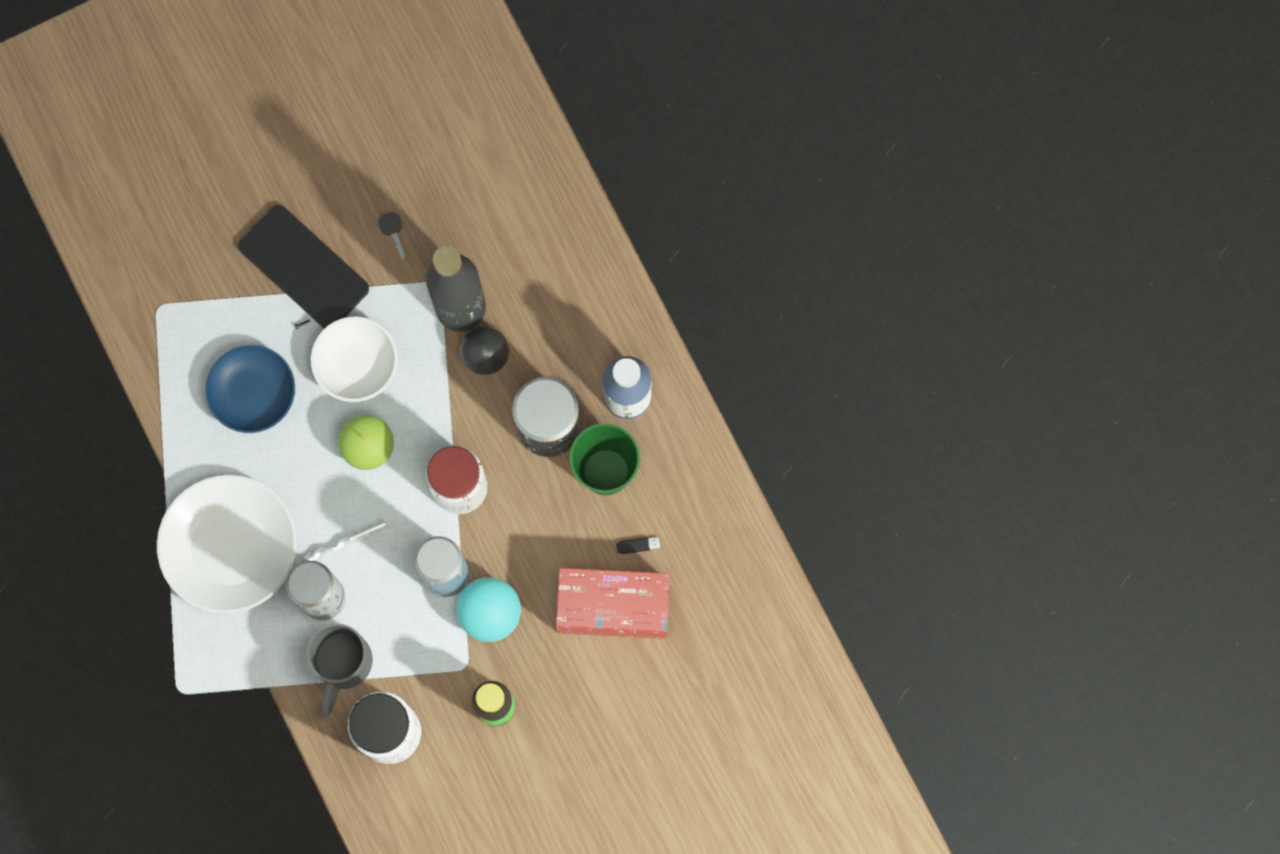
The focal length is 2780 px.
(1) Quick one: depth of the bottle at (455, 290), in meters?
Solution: 3.1 m
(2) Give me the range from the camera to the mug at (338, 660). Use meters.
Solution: 3.2 m
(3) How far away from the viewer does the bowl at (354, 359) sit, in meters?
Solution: 3.2 m
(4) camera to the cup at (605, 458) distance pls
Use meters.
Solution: 3.2 m
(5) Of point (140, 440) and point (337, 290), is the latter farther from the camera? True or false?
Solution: False
